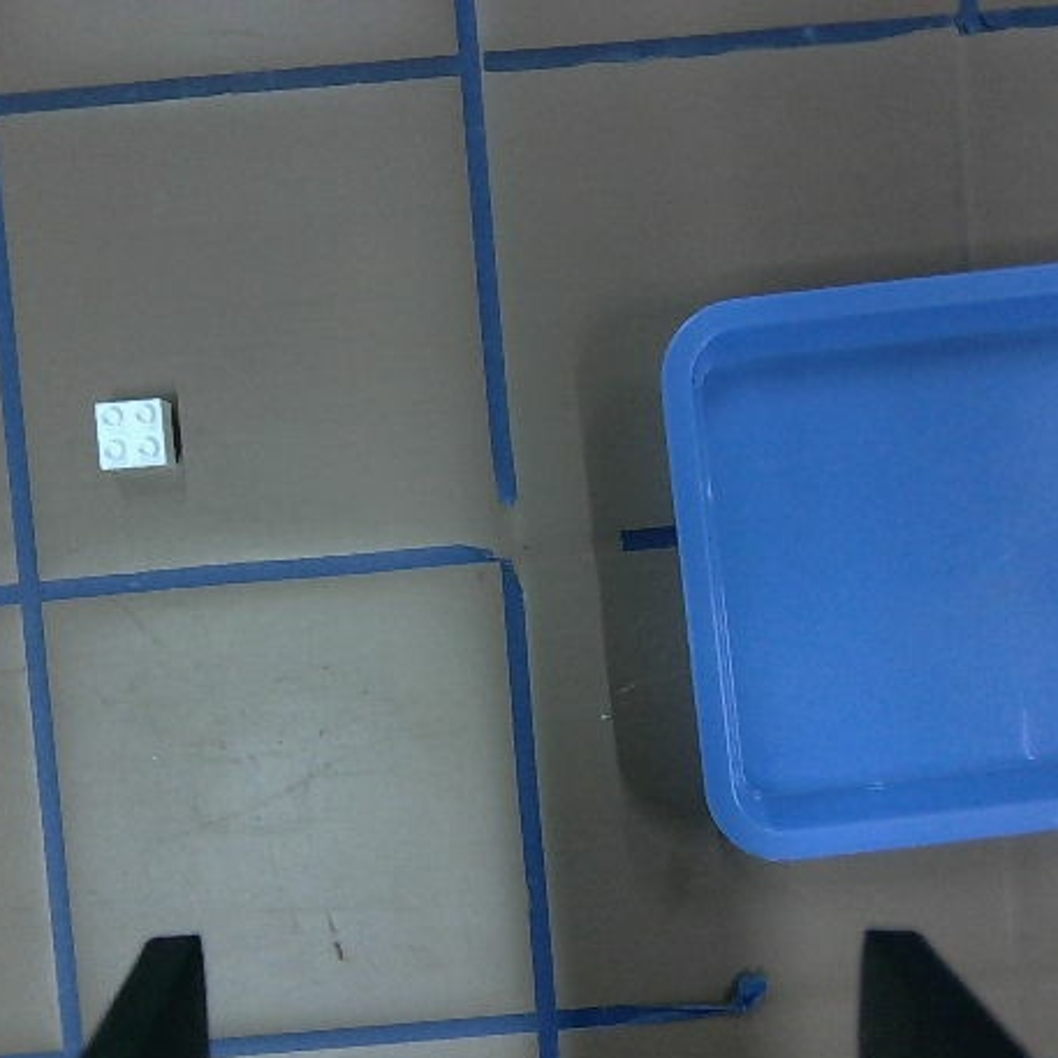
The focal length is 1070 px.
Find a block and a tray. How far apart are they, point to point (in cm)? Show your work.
Block: pixel (133, 429), depth ≈ 53.5 cm
Tray: pixel (929, 473), depth ≈ 53.1 cm
Offset across the image ≈ 39.7 cm
Depth offset = 53.5 - 53.1 = 0.4 cm
Distance = √(offset across the image² + depth offset²) = √(39.7² + 0.4²) = 39.7 cm
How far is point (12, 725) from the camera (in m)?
0.550
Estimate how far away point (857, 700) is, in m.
0.535
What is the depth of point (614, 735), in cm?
54.5
